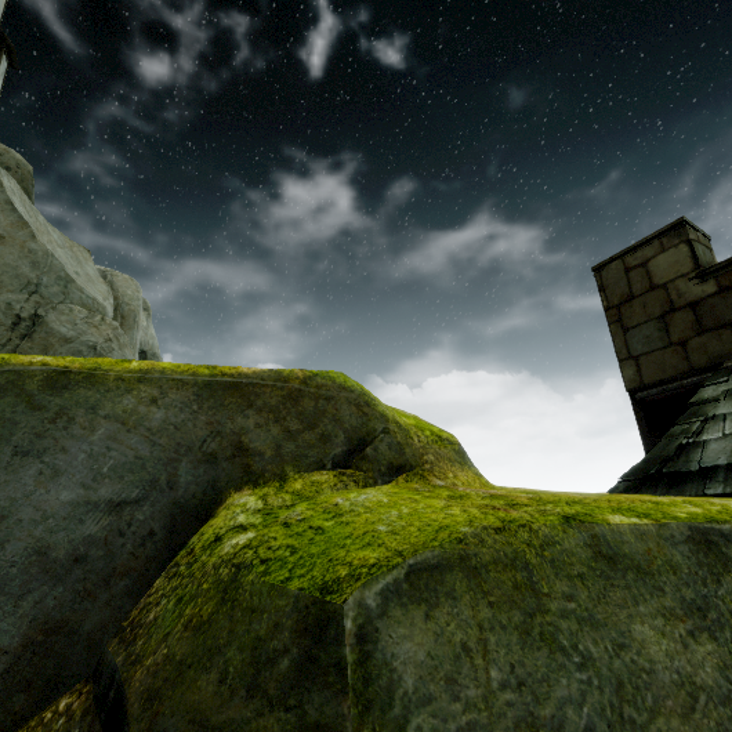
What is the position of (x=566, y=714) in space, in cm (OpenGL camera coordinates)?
(55, -96, -119)

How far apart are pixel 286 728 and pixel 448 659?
1.47 feet

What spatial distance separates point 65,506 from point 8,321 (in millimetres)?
7325

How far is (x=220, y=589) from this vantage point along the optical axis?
154 cm

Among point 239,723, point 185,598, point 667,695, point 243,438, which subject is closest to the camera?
point 239,723

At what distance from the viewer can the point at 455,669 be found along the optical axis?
1210 millimetres

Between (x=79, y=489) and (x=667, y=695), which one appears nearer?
(x=667, y=695)

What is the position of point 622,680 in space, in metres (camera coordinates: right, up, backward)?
(0.76, -0.93, -1.27)

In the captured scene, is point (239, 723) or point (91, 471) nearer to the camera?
point (239, 723)

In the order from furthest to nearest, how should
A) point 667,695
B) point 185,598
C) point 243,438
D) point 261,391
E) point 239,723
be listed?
point 261,391, point 243,438, point 185,598, point 667,695, point 239,723

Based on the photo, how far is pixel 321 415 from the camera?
2.72m

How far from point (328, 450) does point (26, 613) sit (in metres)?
1.49

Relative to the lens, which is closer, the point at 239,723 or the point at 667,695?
the point at 239,723

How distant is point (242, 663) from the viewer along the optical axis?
1.26m

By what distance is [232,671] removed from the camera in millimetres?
1257

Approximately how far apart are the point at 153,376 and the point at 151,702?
5.43 feet

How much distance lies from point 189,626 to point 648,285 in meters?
6.46

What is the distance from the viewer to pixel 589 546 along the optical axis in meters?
1.58

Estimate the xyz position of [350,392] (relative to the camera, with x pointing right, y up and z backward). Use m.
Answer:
(-0.10, -0.18, -2.90)

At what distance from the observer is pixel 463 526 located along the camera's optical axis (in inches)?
65.1

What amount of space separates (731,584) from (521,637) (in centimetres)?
88

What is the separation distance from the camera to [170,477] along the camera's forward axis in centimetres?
233

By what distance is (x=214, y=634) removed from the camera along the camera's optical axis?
139 centimetres
